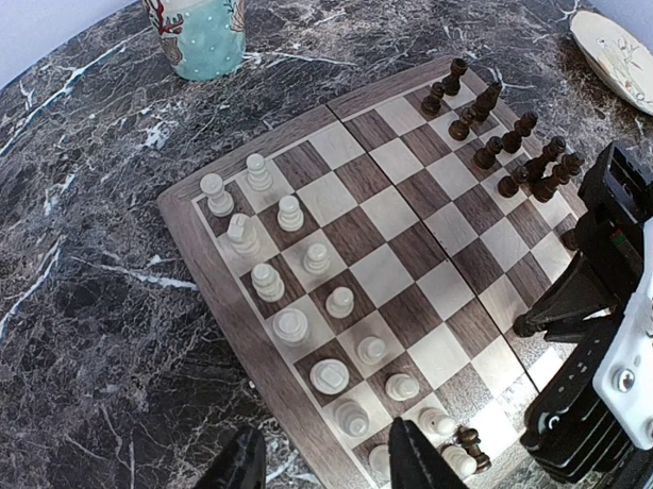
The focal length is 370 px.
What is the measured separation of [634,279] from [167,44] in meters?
0.346

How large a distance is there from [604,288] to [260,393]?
0.186 metres

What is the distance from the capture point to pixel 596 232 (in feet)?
0.381

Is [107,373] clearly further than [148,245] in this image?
No

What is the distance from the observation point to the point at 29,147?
0.274m

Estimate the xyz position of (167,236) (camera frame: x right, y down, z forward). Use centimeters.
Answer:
(-11.6, -0.6, 25.0)

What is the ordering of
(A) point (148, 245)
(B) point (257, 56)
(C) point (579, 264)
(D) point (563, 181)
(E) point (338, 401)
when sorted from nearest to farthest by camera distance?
(C) point (579, 264) < (E) point (338, 401) < (D) point (563, 181) < (A) point (148, 245) < (B) point (257, 56)

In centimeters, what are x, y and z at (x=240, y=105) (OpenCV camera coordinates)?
(-7.3, -11.9, 29.2)

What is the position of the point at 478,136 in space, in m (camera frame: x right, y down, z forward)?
(0.119, -0.085, 0.262)

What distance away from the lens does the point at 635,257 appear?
0.106 metres

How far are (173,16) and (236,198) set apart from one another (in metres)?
0.152

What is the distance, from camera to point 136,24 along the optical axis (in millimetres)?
332

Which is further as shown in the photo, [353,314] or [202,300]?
[202,300]

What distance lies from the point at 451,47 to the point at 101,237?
0.378 m

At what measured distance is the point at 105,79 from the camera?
302 millimetres

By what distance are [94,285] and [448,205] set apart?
264 mm

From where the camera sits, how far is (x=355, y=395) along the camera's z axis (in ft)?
0.648

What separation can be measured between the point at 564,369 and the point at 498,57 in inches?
14.07

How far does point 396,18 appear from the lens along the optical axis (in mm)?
344

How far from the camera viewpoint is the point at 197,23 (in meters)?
0.234

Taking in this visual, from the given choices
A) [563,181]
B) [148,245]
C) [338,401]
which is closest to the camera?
[338,401]

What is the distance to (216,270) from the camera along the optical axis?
21.9cm
